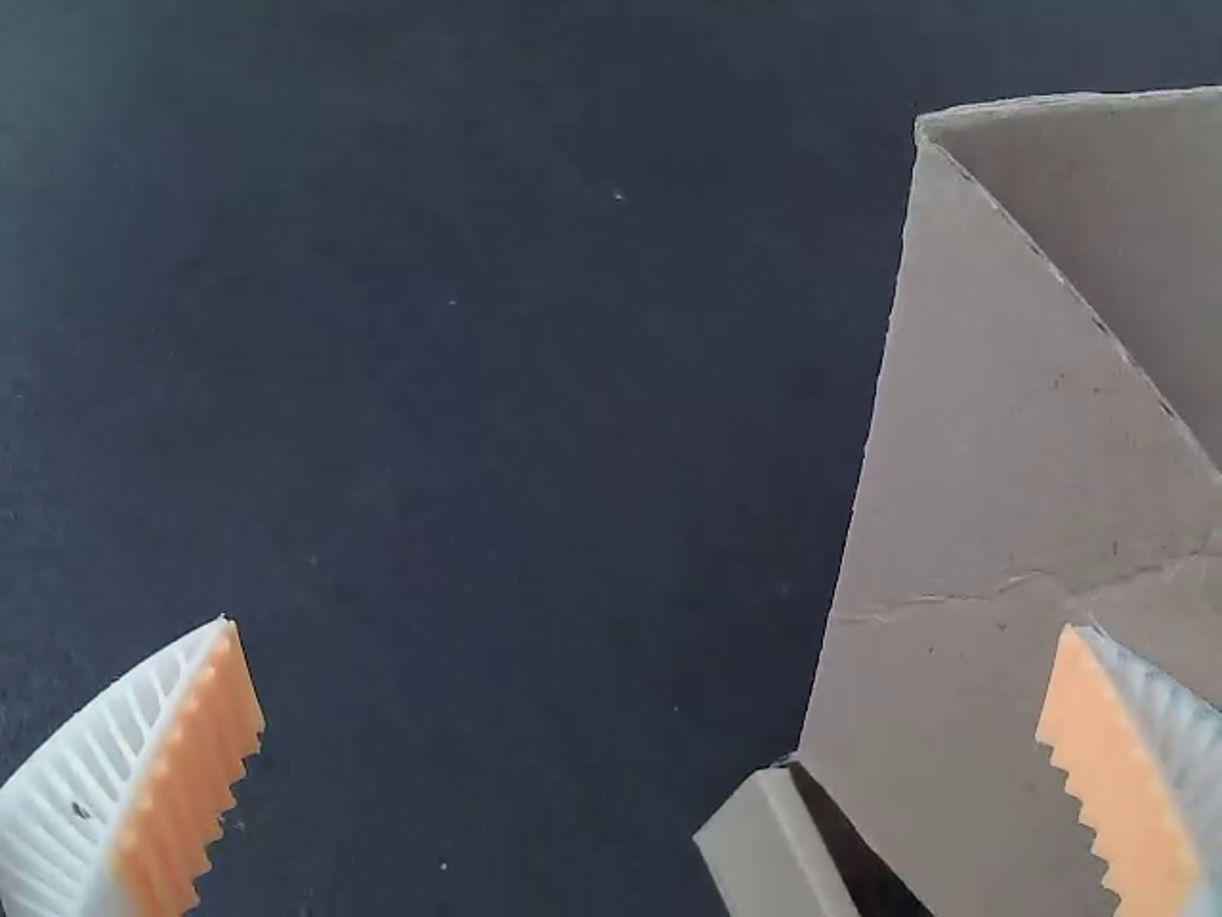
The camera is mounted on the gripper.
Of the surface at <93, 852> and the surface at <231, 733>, the surface at <231, 733> is lower.
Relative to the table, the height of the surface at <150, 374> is 0 millimeters.
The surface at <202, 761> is 151 millimeters above the table.
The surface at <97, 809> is 168 millimeters above the table.
